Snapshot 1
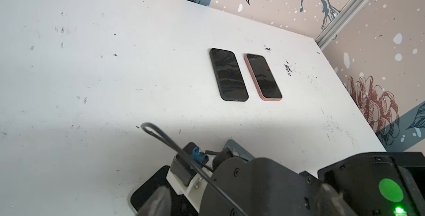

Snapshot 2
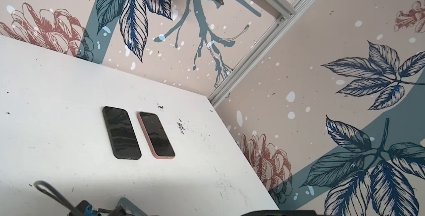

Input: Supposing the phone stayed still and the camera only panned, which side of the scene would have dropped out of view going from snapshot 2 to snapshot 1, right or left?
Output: right
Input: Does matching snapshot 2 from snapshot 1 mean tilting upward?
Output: yes
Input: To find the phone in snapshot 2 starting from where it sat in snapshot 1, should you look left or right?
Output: left
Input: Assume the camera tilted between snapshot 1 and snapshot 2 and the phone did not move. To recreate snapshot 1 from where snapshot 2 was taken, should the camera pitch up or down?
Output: down
